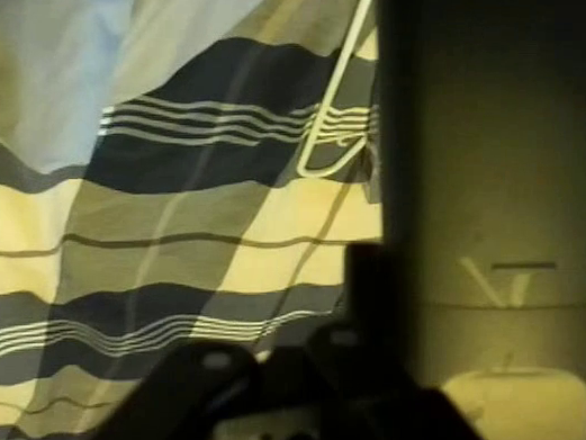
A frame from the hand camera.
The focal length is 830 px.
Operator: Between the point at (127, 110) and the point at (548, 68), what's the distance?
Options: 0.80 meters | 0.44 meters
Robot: 0.44 meters
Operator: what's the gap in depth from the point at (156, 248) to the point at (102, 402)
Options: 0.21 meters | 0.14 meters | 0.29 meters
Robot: 0.21 meters
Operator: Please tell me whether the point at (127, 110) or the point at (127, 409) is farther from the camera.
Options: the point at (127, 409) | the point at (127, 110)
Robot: the point at (127, 110)
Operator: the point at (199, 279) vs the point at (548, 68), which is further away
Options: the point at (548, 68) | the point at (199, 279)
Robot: the point at (199, 279)
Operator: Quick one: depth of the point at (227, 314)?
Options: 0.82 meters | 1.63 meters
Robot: 0.82 meters
